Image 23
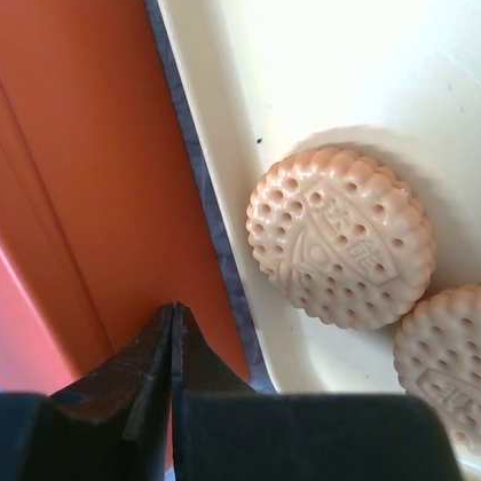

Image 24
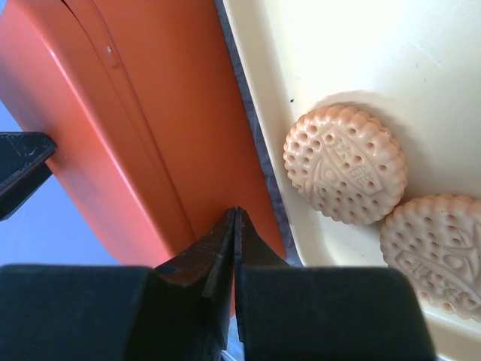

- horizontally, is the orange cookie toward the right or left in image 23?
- Right.
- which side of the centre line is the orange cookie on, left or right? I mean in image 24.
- Right.
